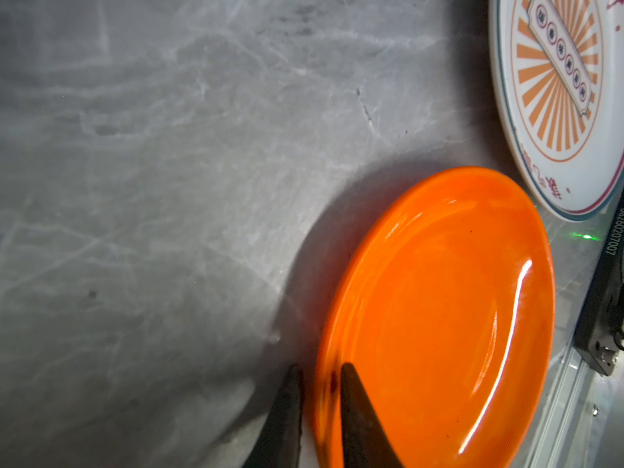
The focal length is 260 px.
**Depth of point <118, 405> from the viewer? (in cm)**
7.6 cm

**What's the range from the camera to point <383, 38>? (in cm)**
10.2 cm

**What's the depth of point <339, 137> in this frame? (in cm)**
9.8 cm

**In this picture, how far from the camera is point <386, 81>? (in cm)**
10.5 cm

